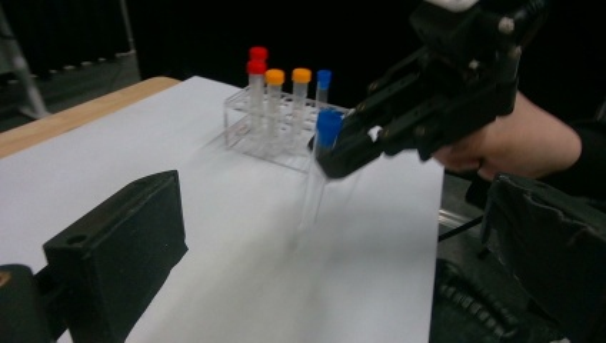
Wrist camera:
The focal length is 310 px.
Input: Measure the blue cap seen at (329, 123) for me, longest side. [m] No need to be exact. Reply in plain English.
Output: The maximum extent of the blue cap seen at (329, 123) is roughly 0.02m.
